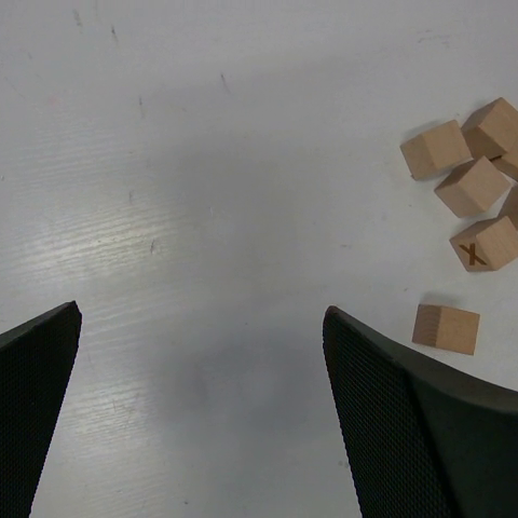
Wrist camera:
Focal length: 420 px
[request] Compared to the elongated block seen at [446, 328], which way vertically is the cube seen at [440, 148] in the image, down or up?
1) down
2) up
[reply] 2
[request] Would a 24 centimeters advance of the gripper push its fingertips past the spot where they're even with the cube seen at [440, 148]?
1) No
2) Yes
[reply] 2
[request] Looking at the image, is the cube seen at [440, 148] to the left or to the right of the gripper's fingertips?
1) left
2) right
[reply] 2
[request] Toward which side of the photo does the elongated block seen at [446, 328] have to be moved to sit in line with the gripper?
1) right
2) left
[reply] 2
